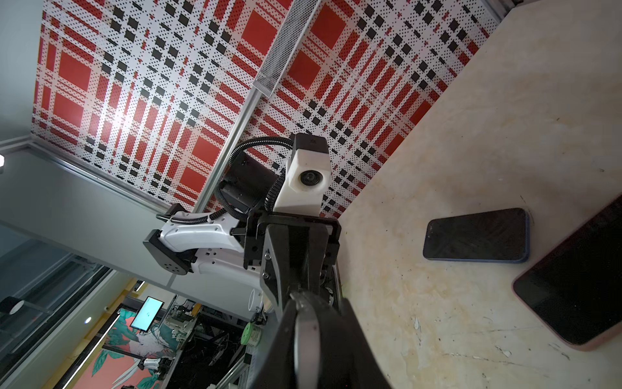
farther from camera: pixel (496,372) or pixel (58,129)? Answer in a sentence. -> That's pixel (58,129).
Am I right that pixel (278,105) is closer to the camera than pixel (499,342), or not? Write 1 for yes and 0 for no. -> 0
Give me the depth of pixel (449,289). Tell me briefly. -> About 32.5 cm.
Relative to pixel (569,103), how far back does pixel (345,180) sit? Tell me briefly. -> Roughly 45.0 cm.
